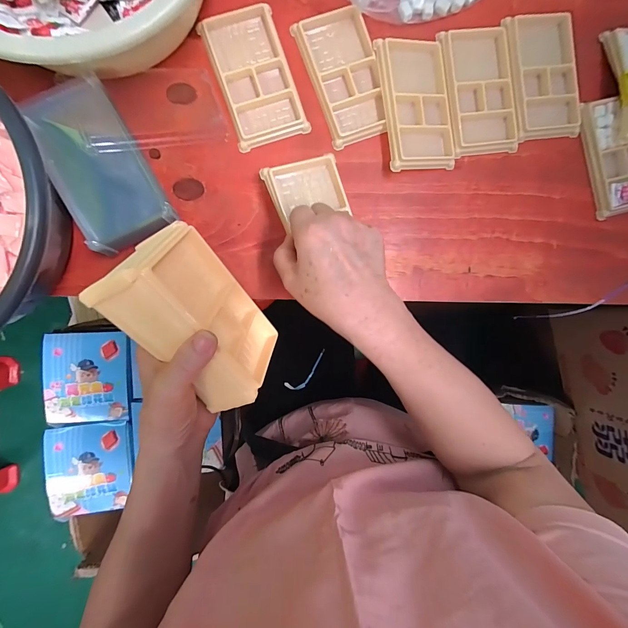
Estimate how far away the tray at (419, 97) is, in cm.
36.1
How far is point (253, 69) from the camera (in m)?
0.35
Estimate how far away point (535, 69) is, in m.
0.37
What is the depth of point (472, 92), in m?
0.37
